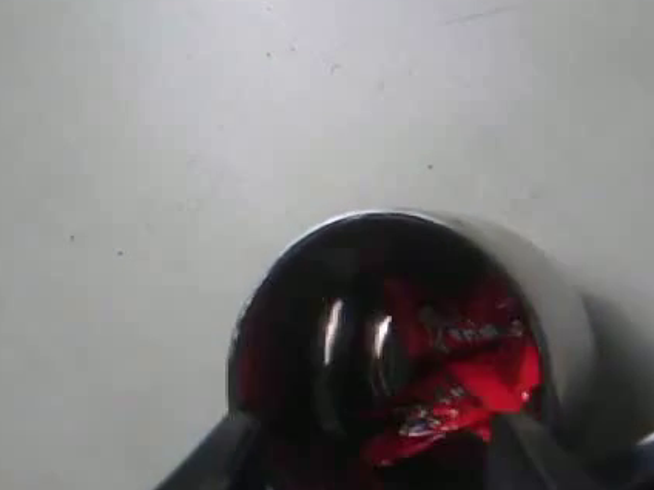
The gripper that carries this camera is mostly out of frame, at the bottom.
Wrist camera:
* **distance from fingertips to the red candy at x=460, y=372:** 0.069 meters
